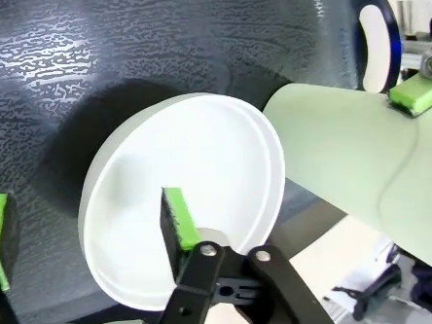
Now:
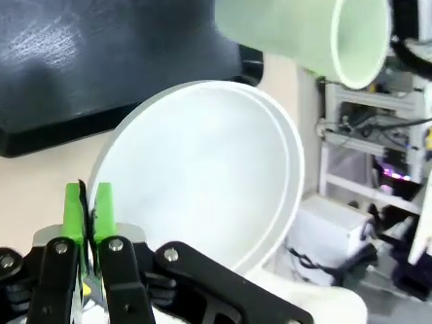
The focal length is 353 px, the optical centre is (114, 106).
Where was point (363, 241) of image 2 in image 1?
[389, 263]
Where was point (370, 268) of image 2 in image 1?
[392, 290]
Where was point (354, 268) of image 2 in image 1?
[378, 291]
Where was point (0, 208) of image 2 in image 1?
out of view
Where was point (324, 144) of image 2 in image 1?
hidden
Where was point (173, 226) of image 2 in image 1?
out of view
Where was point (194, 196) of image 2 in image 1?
out of view
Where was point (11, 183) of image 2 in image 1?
out of view
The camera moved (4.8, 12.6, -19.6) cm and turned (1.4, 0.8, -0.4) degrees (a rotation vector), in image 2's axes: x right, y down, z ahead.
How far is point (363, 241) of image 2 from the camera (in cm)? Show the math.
In image 1: (389, 263)
Lens distortion: too large to triangulate
Estimated depth ≈ 154.4 cm
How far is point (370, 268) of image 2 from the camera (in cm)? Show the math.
In image 1: (392, 290)
Lens distortion: too large to triangulate
Estimated depth ≈ 152.4 cm
